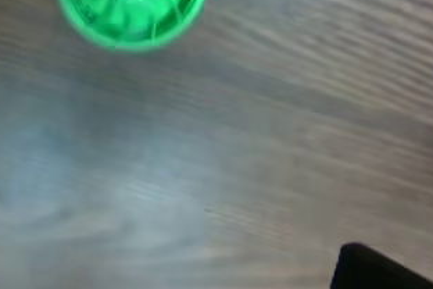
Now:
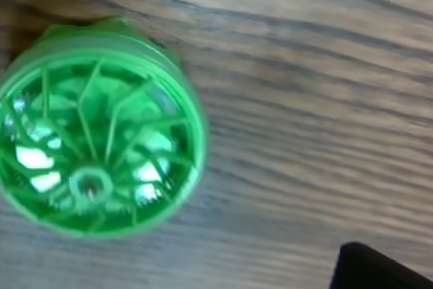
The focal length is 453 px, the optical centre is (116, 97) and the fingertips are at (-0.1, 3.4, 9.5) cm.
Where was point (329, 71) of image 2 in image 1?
out of view
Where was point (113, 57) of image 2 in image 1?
out of view
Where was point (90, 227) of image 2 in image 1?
[120, 35]
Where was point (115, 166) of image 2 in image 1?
out of view
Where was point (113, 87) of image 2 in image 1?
out of view
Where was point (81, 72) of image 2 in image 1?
out of view
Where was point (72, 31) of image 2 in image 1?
out of view
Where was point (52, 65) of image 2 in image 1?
out of view
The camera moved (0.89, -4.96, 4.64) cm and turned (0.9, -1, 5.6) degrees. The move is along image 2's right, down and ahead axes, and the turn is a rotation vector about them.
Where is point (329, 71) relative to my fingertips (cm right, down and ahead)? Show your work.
Same point in image 1: out of view, so can't triangulate
Estimated depth ≈ 11.7 cm
Right of the camera = (x - centre x) × depth / focal length = (329 - 116) × 11.7 / 453 = 5.5 cm
Down from the camera = (y - centre y) × depth / focal length = (71 - 97) × 11.7 / 453 = -0.7 cm
From the fingertips = (right, down, depth) - fingertips = (5.5, -0.7, 11.7) - (-0.1, 3.4, 9.5) = (5.6, -4.1, 2.2) cm
Is that point where the fingertips would close? no
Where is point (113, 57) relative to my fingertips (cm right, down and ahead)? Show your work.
Same point in image 1: out of view, so can't triangulate
Estimated depth ≈ 9.1 cm
Right of the camera = (x - centre x) × depth / focal length = (113 - 116) × 9.1 / 453 = -0.1 cm
Down from the camera = (y - centre y) × depth / focal length = (57 - 97) × 9.1 / 453 = -0.8 cm
From the fingertips = (right, down, depth) - fingertips = (-0.1, -0.8, 9.1) - (-0.1, 3.4, 9.5) = (0.0, -4.2, -0.4) cm
Is that point where the fingertips would close? no
